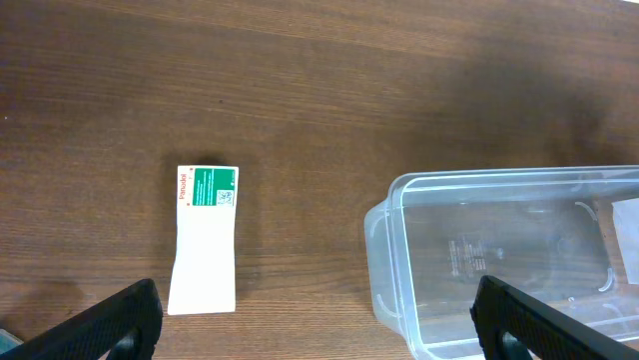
Query: If the camera pans right, does the container seen at 515,224 leave the frame earlier or later than whatever is at the centre right now?
Result: later
Query: Rotating the image by a full turn, which half holds the container seen at 515,224, left or right?
Result: right
